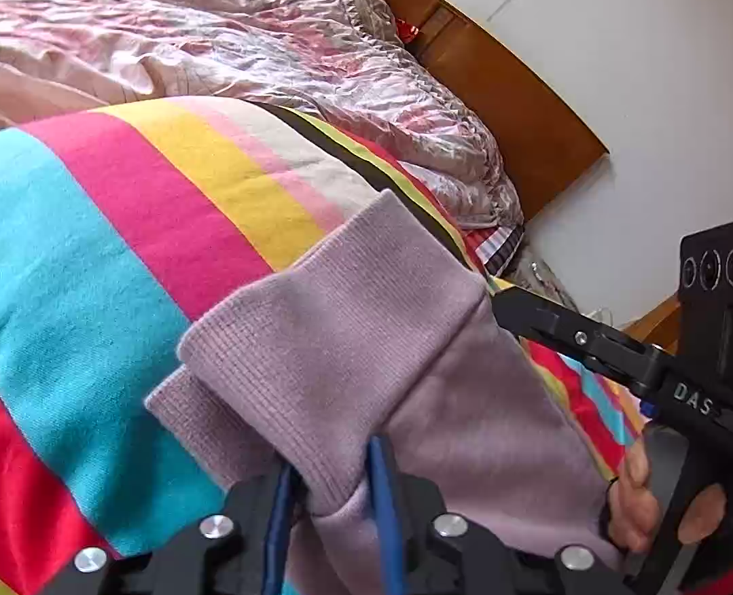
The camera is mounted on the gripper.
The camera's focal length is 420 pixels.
Seen from the camera, the point at <288, 250> lies at a depth of 0.18 meters.
In this image, the depth of the bright striped blanket at pixel <52, 279> is roughly 0.11 meters.
Of the wooden headboard at pixel <514, 102> and the point at <203, 534>, the more distant from the viewpoint is the wooden headboard at pixel <514, 102>.
Between the point at <288, 250> and the wooden headboard at pixel <514, 102>, the distance is 1.50 meters.
A straight line from the point at <238, 166> to the bright striped blanket at pixel <52, 279> would be 0.11 meters long.
The point at <59, 261> appears at a camera distance of 0.11 meters.
